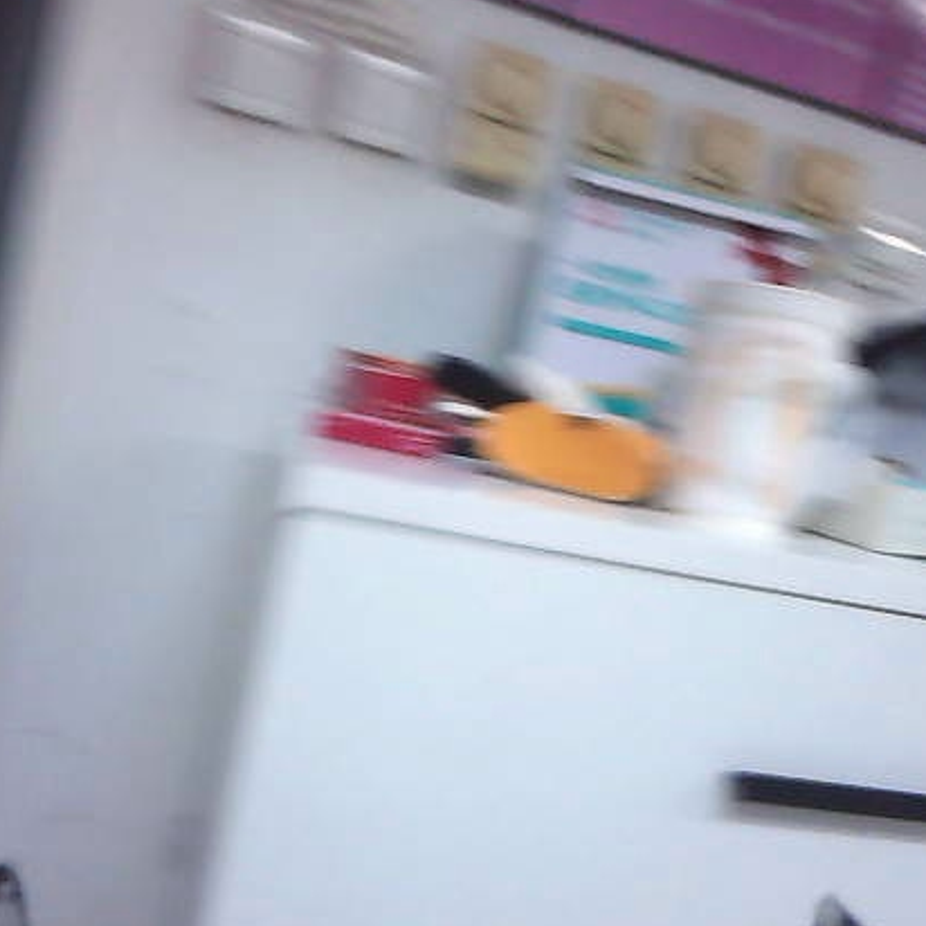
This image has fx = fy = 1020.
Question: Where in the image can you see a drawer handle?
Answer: (864,803)

